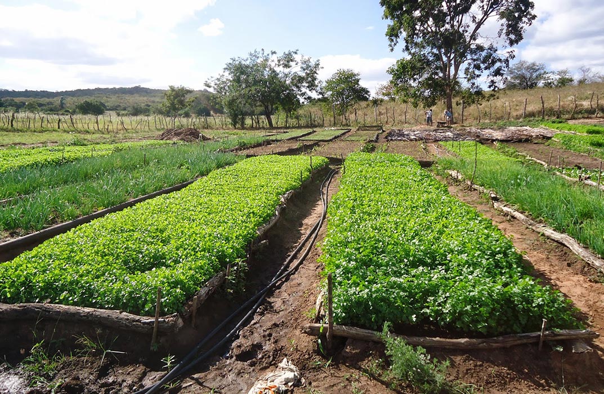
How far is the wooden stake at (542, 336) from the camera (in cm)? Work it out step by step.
Opposite edges: (545, 318), (539, 350)
Real size: about 32.1 cm
Apparent size = sqrt((545 - 539)^2 + (350 - 318)^2) = 33 px
Focal length: about 360 px
Depth = focal length * real size / apparent size = 360 * 32.1 / 33 = 350.2 cm
